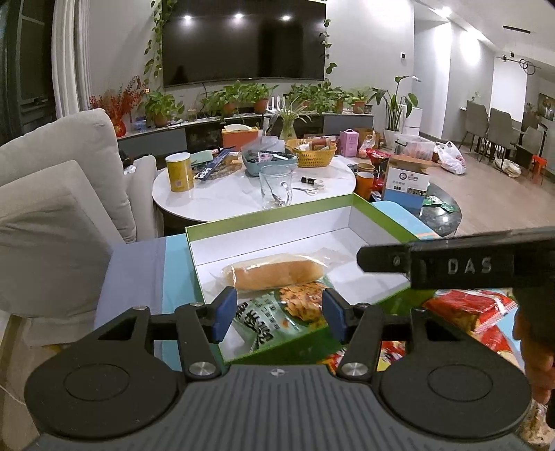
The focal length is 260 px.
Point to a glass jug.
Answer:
(276, 185)

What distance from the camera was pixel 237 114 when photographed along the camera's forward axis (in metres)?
2.186

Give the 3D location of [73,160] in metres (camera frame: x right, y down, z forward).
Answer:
(-0.322, -0.112, 0.303)

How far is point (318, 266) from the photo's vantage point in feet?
0.937

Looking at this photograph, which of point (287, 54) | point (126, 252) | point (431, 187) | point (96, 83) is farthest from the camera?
point (287, 54)

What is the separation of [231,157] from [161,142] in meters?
1.393

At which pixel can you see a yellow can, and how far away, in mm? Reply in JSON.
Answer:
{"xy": [179, 171], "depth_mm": 786}

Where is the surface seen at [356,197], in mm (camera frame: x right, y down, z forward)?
(130, -56, 415)

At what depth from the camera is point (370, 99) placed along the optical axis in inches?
101.28

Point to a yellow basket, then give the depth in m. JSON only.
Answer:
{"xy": [316, 152], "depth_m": 0.943}

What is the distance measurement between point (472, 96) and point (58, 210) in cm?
531.6

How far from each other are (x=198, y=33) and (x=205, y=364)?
2.537 metres

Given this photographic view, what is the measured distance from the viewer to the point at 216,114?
2133 millimetres

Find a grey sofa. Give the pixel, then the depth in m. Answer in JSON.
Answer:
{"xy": [62, 194], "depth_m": 0.274}

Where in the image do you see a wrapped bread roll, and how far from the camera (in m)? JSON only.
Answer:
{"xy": [274, 274], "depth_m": 0.269}

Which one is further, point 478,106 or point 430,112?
point 430,112

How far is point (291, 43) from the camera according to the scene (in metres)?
2.043

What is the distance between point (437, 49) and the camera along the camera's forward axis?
2706 mm

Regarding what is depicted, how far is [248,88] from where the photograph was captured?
208.9cm

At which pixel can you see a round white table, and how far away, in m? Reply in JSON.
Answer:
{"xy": [243, 197], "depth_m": 0.774}

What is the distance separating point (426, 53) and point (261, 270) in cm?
432.6

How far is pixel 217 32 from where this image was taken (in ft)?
5.811

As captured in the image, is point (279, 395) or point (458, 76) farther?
point (458, 76)
